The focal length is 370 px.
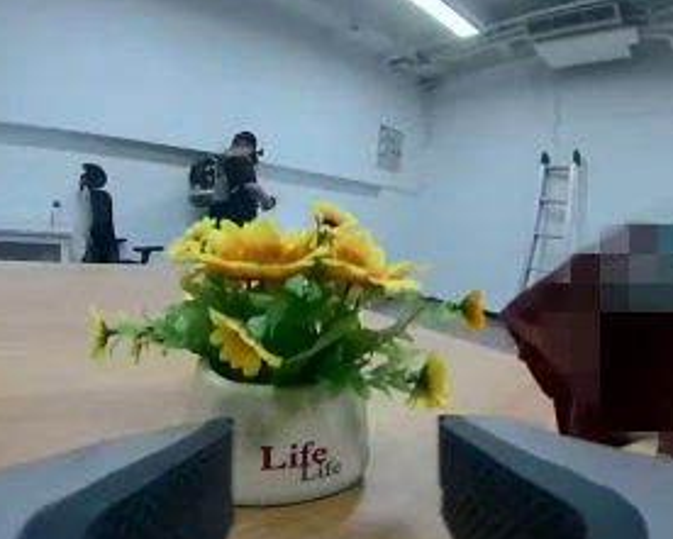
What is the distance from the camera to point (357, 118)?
4120 mm

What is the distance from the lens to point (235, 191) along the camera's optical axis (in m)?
2.868

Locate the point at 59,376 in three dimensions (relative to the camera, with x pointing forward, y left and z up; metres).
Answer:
(0.309, 0.272, -0.110)

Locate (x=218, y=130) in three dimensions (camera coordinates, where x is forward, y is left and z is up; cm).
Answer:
(316.5, 109.9, 128.0)

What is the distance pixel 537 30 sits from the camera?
2.820 m

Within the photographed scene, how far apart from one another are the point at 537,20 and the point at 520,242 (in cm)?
233.5

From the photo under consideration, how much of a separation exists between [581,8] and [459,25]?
113.1 centimetres

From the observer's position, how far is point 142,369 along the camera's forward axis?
0.360 metres

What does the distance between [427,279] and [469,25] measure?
3.079 m

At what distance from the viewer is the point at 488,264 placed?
415.1 centimetres

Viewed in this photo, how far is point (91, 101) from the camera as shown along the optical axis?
2.462 metres

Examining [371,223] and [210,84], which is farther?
[371,223]

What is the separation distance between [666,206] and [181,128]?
15.021ft

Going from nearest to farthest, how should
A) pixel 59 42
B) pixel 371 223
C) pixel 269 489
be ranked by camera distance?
pixel 269 489 → pixel 59 42 → pixel 371 223

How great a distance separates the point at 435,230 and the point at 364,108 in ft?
5.977

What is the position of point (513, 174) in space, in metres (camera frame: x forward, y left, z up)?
(3.923, -2.055, 1.087)

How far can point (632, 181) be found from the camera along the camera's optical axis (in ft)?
9.815

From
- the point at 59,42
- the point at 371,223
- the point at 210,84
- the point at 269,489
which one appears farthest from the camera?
the point at 371,223

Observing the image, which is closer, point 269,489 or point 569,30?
point 269,489

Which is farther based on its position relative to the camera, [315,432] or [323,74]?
[323,74]

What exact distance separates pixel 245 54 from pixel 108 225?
208.8cm

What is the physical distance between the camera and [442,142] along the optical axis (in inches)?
182.34

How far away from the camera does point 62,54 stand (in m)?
2.220
